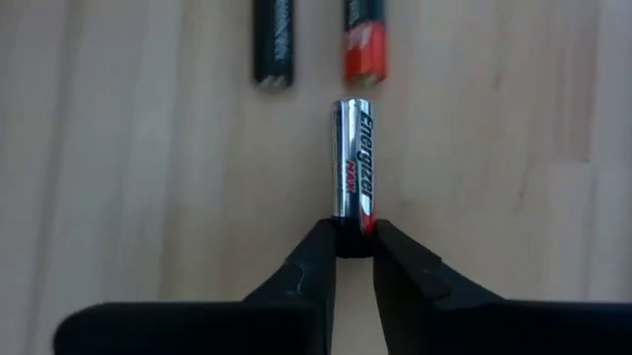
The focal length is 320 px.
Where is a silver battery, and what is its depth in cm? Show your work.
Pixel: (355, 171)
Edges: (352, 99), (353, 218)
Apparent size = sqrt((353 - 352)**2 + (218 - 99)**2) = 119 px
Actual size ~ 3.4 cm
Depth = focal length * actual size / apparent size = 320 * 3.4 / 119 = 9.1 cm
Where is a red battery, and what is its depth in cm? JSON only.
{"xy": [364, 42], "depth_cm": 9.1}
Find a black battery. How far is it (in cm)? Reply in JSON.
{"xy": [274, 42], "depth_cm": 8.9}
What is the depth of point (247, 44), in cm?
9.7
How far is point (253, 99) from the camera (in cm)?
9.8
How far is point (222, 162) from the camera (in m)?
0.098
